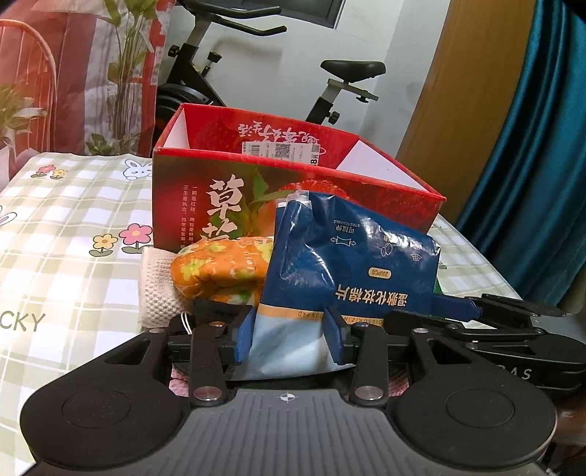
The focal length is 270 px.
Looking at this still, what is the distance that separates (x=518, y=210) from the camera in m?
0.607

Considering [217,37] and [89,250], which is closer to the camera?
[89,250]

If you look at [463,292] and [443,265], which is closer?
[463,292]

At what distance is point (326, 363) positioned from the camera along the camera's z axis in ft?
0.474

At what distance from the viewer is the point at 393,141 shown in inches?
35.28

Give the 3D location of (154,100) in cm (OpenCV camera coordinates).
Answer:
(-49.2, -54.0, 80.5)

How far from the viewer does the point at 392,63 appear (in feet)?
3.143

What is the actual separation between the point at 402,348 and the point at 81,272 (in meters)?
0.278

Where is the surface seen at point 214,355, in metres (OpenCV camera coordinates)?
(-0.023, 0.033, 0.077)

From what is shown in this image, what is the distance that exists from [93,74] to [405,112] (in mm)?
992

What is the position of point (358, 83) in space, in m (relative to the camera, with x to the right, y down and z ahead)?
(0.332, -0.790, 1.115)

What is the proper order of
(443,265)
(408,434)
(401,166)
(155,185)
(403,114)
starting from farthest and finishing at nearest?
(403,114), (443,265), (401,166), (155,185), (408,434)

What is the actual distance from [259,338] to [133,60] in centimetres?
87.7

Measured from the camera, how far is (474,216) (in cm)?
78.2

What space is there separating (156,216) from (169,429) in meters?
0.191

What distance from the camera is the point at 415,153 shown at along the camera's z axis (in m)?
0.726

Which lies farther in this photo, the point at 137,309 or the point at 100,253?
the point at 100,253

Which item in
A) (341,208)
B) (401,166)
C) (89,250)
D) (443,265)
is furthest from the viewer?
(443,265)

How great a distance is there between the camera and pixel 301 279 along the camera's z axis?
0.141 m

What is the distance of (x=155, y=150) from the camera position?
0.173 m

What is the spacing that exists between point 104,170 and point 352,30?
4.026 ft

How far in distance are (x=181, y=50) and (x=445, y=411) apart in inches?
46.61

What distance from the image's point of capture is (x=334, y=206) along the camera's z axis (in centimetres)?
15.5
